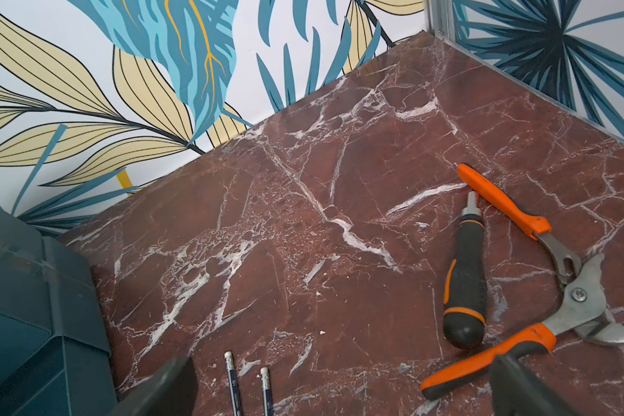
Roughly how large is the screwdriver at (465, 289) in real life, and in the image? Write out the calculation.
Actual size ≈ 15.4 cm
Opposite edges: (463, 349), (471, 191)
Apparent size = √((471 - 463)² + (349 - 191)²) = 158 px
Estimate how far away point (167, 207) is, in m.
0.532
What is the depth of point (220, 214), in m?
0.477
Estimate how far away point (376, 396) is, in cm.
27.0
